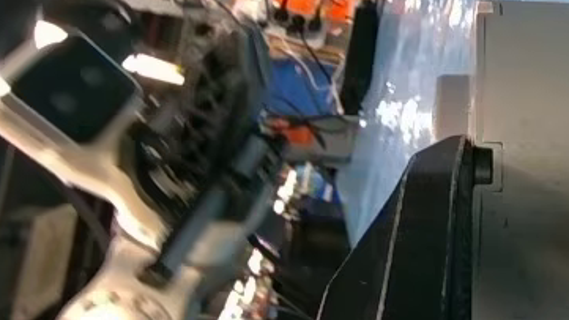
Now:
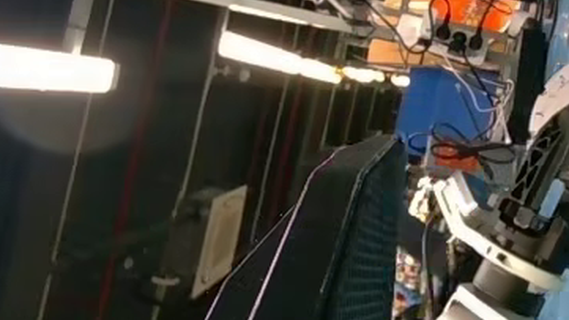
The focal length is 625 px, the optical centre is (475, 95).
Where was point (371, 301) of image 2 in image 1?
on the gripper
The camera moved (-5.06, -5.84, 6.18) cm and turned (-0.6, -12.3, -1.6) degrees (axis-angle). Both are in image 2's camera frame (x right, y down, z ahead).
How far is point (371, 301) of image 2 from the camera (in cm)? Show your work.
In image 1: it moves with the camera, so can't triangulate
Depth ~ 7.7 cm
